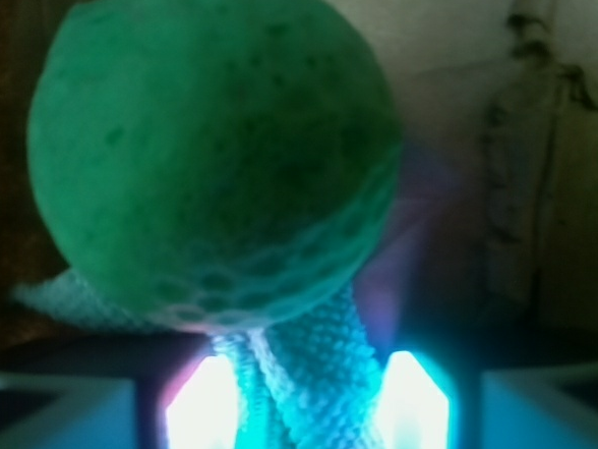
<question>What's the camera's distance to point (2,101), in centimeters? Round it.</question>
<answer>6 cm.</answer>
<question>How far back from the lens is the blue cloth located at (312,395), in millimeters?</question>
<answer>The blue cloth located at (312,395) sits about 59 mm away.</answer>
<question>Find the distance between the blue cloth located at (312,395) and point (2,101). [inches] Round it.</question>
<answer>Approximately 3 in.</answer>
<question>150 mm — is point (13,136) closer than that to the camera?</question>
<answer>Yes</answer>
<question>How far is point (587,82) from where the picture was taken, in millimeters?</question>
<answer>Close to 46 mm.</answer>
